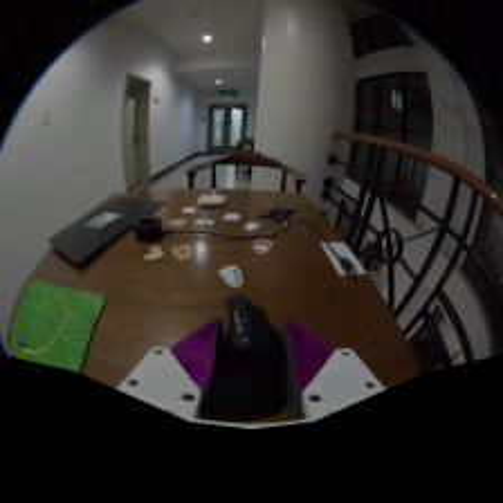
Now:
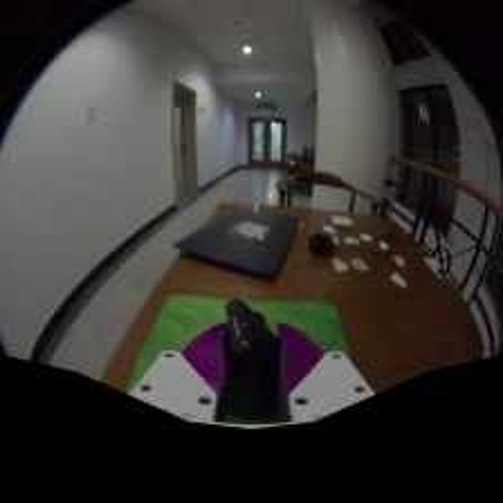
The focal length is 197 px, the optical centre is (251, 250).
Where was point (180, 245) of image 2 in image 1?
[51, 240]
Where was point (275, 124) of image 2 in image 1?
[235, 110]
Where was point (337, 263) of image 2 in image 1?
[155, 250]
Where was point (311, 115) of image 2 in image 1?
hidden
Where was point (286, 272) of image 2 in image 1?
[98, 261]
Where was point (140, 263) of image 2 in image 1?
hidden
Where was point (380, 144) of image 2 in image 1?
[322, 120]
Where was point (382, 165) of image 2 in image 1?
[324, 141]
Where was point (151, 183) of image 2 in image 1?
[100, 176]
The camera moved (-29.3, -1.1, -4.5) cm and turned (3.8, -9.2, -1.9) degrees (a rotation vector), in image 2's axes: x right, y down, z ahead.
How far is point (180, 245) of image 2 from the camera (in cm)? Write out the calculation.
In image 1: (51, 240)
Lens distortion: too large to triangulate
Depth ≈ 39.9 cm
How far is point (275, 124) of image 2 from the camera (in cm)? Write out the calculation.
In image 1: (235, 110)
Lens distortion: too large to triangulate
Depth ≈ 552.2 cm
